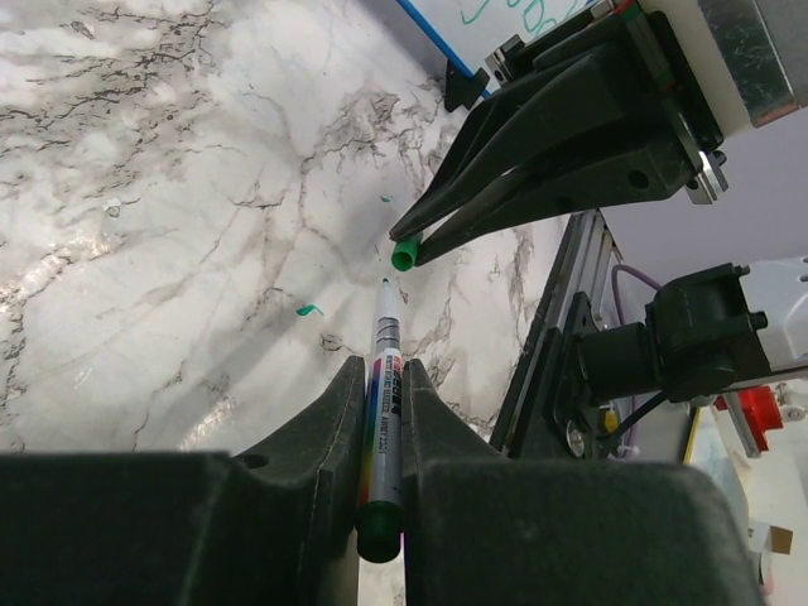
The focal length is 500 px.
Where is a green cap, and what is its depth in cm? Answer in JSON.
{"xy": [405, 253], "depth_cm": 22.8}
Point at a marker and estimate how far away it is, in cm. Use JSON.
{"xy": [380, 516], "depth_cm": 9.2}
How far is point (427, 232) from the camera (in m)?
0.280
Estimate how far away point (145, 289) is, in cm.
16.7
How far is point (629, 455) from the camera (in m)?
0.490
